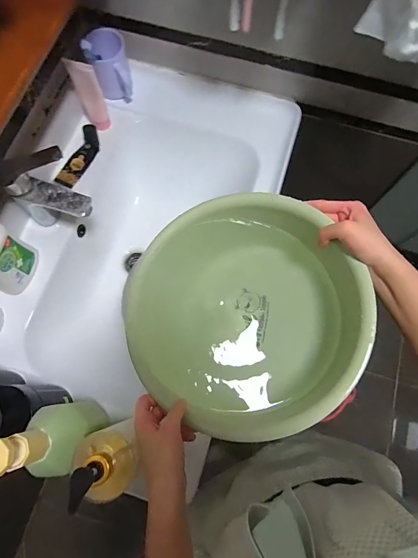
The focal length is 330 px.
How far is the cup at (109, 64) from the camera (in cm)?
69.6
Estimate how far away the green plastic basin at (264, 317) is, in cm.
45.5
